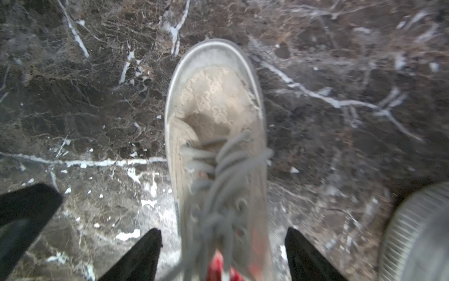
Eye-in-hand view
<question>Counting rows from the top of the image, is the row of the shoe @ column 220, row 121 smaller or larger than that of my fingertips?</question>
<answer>The row number is smaller for the shoe @ column 220, row 121.</answer>
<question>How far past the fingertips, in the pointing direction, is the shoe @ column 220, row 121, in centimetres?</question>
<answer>Estimated 6.6 centimetres.</answer>
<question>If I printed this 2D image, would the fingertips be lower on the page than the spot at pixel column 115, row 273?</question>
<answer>No.</answer>
